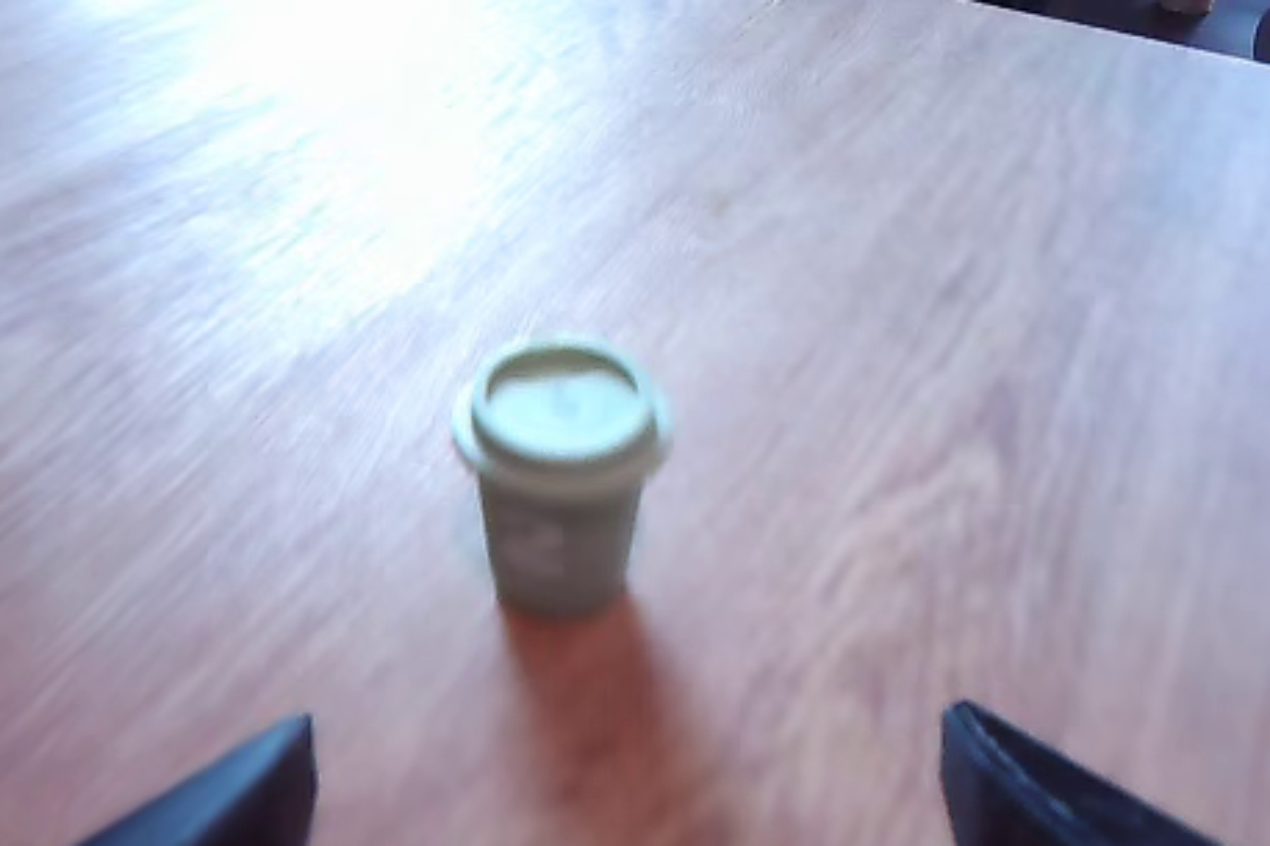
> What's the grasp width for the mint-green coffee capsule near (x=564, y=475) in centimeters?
around 2.8cm
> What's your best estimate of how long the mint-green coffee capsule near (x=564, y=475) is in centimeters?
around 4.9cm
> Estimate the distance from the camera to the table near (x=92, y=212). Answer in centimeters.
around 33.8cm
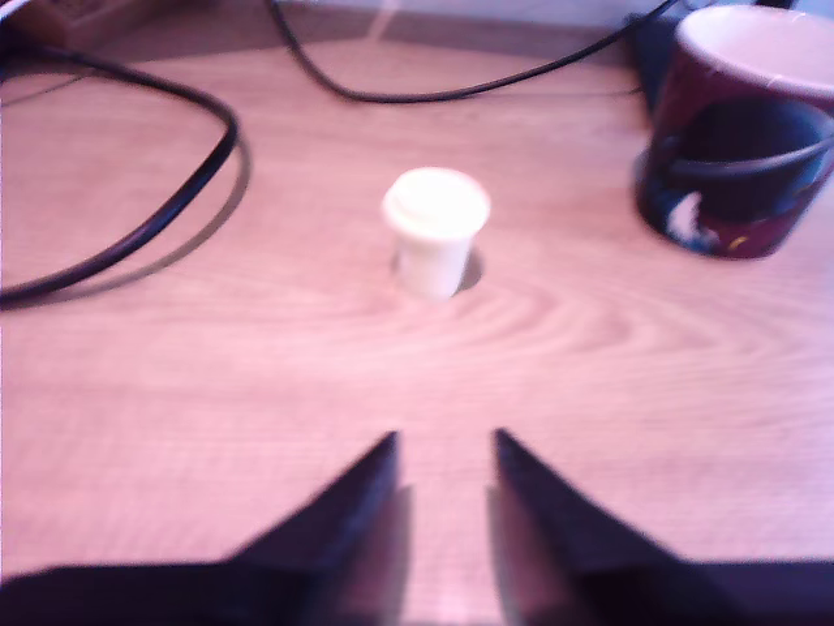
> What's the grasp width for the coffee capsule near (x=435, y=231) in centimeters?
around 3.2cm
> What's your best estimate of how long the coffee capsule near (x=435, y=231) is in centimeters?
around 4.9cm
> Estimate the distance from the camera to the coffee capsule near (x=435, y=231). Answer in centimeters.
around 20.3cm
